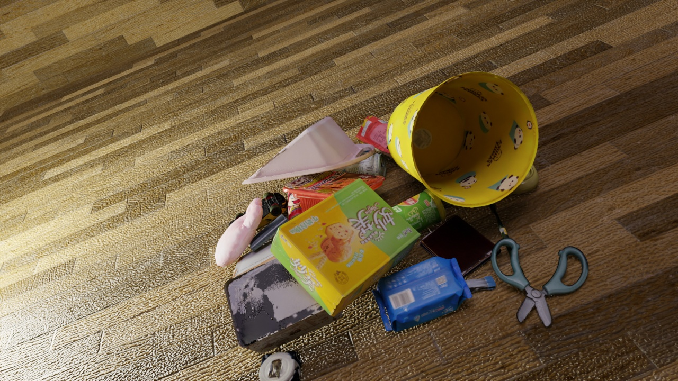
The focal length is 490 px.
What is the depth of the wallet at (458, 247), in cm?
89.6
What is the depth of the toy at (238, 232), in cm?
103.6
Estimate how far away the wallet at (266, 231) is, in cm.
105.0
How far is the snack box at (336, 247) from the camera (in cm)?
82.7
